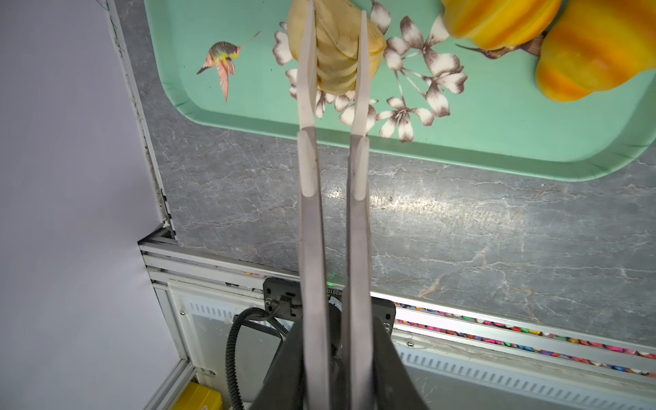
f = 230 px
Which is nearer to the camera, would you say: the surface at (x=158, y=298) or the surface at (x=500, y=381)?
the surface at (x=500, y=381)

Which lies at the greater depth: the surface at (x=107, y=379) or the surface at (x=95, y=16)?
the surface at (x=107, y=379)

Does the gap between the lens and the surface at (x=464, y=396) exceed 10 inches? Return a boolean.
true

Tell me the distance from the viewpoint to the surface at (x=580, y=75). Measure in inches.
approximately 6 inches

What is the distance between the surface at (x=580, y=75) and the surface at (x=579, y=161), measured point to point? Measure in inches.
approximately 3 inches

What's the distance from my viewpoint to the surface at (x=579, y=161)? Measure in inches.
approximately 8 inches

